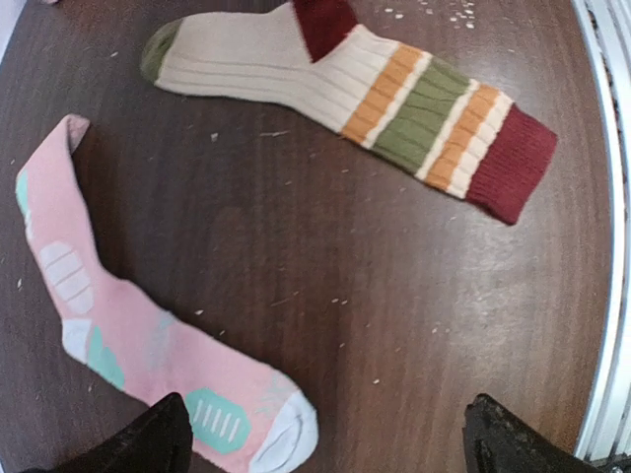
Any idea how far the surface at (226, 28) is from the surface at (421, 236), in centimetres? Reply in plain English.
The Euclidean distance from the surface at (226, 28) to the surface at (421, 236) measures 21.5 centimetres.

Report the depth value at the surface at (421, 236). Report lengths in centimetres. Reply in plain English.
The surface at (421, 236) is at a depth of 19.6 centimetres.

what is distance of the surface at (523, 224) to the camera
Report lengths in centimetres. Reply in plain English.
The surface at (523, 224) is at a depth of 18.6 centimetres.

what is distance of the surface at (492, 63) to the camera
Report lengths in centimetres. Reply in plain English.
Relative to the camera, the surface at (492, 63) sits at a depth of 19.0 centimetres.

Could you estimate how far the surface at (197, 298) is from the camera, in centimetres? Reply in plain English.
Relative to the camera, the surface at (197, 298) sits at a depth of 21.5 centimetres.

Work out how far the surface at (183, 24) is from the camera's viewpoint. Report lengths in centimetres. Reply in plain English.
Seen from the camera, the surface at (183, 24) lies at a depth of 21.3 centimetres.

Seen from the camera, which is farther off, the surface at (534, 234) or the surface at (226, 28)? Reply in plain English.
Given the surface at (534, 234) and the surface at (226, 28), the farther one from the lens is the surface at (226, 28).

